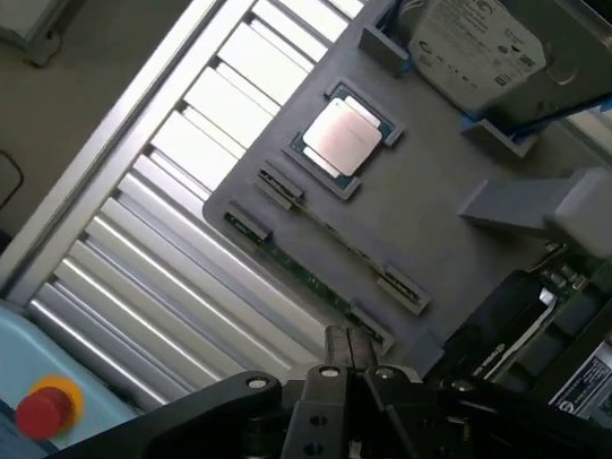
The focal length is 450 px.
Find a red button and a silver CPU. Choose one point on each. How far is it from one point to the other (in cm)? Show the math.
Red button: at (45, 410), depth ~ 27.1 cm
Silver CPU: at (343, 136), depth ~ 29.6 cm
Difference across the image ~ 25.3 cm
Depth difference = 29.6 - 27.1 = 2.5 cm
Straight-line distance = sqrt(difference across the image**2 + depth difference**2) = sqrt(25.3**2 + 2.5**2) = 25.4 cm
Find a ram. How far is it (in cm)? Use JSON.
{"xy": [311, 278], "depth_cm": 31.0}
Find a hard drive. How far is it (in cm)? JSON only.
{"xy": [480, 37], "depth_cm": 21.5}
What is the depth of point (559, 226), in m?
0.178
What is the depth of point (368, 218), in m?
0.313
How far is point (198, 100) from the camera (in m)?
0.321
